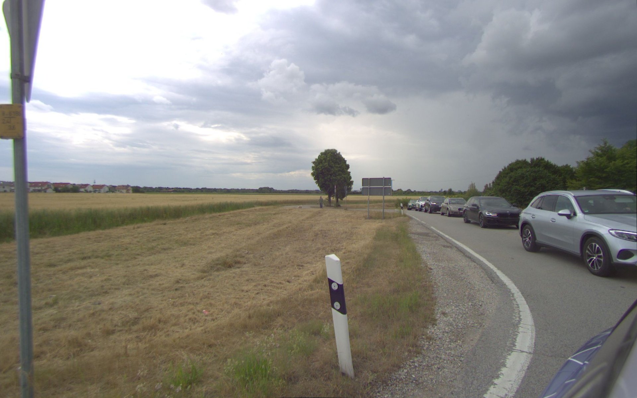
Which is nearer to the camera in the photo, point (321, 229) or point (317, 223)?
point (321, 229)

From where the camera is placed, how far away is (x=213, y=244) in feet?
35.9

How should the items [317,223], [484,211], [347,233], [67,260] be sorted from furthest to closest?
[317,223] > [484,211] > [347,233] > [67,260]

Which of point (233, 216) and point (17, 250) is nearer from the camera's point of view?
point (17, 250)

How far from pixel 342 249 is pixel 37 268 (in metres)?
7.24

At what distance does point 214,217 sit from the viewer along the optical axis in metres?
22.3

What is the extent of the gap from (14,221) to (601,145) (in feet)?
133

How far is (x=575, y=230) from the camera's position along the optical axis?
6.98m

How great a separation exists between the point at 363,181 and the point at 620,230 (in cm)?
1848

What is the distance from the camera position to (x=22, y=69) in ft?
6.52

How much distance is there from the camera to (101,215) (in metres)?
16.3

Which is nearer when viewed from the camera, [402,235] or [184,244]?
[184,244]

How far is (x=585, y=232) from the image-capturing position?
21.8 feet

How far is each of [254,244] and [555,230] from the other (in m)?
8.11

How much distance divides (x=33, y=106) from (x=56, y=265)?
23.5ft

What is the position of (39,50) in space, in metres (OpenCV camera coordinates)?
(-1.62, -0.82, 1.94)

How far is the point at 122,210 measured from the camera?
17857 millimetres

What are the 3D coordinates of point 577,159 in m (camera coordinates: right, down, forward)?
(23.91, -3.16, 29.90)

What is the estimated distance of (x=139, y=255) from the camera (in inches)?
344

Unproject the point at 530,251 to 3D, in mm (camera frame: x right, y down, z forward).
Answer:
(5806, 1451, 8857)

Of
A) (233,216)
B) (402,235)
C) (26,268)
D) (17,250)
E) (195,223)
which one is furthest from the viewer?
(233,216)

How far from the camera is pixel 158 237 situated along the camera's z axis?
12094 millimetres

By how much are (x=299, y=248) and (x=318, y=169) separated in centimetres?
3761
